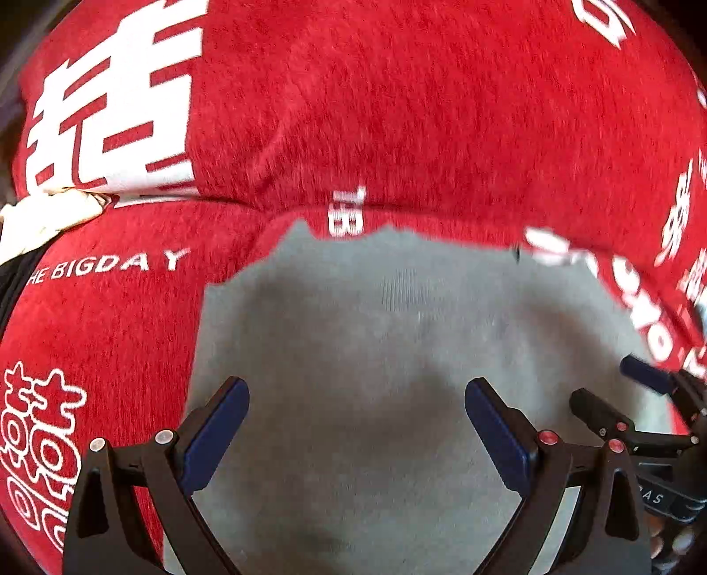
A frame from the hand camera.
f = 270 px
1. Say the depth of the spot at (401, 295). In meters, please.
0.176 m
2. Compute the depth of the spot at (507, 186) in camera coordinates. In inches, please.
8.5 in
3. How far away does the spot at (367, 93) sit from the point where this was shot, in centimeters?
16.5 cm
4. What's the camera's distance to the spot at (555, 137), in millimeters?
163 mm
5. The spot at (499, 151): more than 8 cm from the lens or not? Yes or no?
yes
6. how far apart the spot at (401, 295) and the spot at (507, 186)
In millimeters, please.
162 mm
